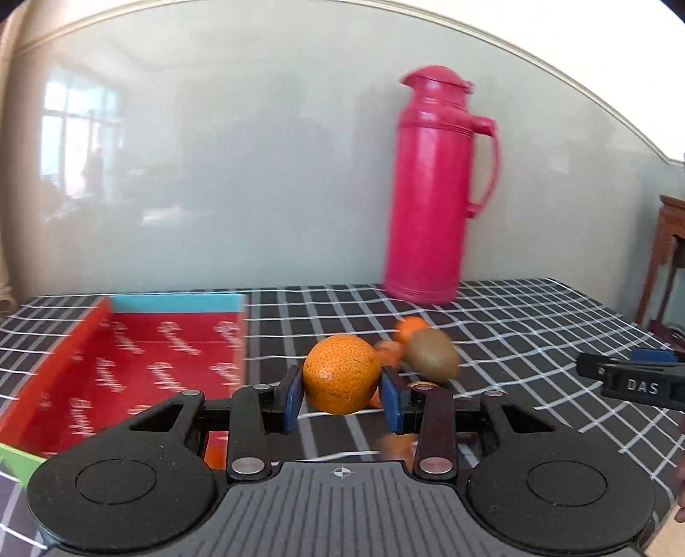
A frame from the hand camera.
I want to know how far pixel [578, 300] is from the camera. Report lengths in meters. Around 0.542 m.
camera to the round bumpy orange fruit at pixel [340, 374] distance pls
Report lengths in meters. Around 0.125 m.
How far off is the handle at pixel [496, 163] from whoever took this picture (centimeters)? Around 42.9 cm.
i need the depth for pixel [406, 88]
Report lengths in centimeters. Around 47.6 cm.
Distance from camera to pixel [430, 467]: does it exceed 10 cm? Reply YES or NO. NO.
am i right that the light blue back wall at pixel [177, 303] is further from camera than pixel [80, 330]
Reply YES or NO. YES.
